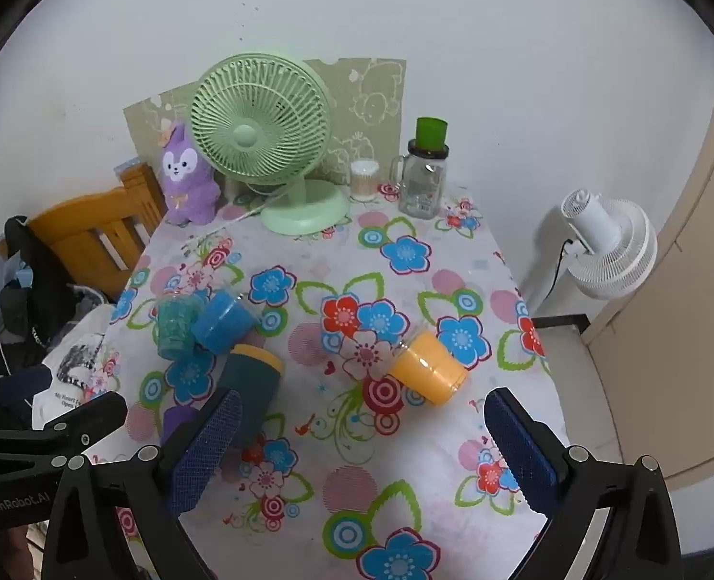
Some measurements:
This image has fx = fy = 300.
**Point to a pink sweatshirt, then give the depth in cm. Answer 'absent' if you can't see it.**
absent

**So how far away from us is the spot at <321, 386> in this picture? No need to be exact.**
~34cm

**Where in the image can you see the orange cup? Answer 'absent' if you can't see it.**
<427, 370>

